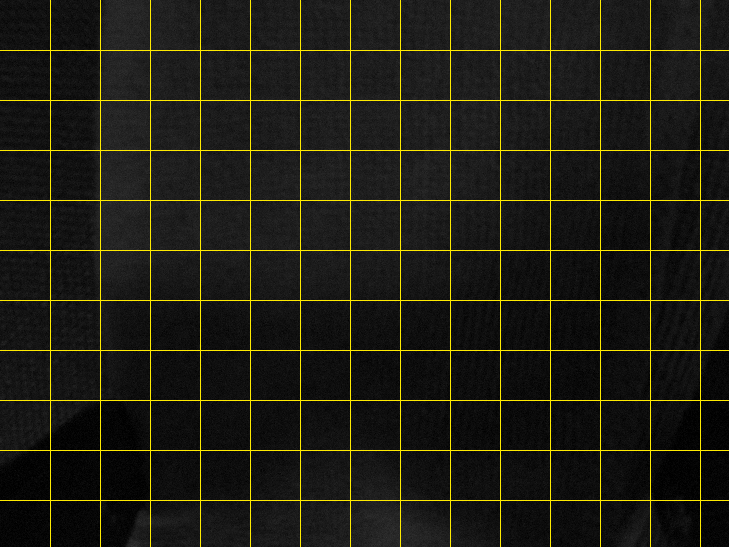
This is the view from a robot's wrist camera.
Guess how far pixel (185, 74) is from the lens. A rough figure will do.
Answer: 9 centimetres
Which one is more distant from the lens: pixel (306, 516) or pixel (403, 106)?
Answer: pixel (306, 516)
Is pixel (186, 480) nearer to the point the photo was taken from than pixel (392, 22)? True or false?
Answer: false
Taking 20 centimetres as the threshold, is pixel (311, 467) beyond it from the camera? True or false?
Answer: false
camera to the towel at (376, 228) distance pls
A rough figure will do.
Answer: 9 centimetres
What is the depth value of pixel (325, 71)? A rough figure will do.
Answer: 9 centimetres
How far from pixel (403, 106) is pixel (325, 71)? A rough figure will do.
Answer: 1 centimetre
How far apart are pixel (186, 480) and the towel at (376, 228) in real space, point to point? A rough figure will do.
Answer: 5 centimetres
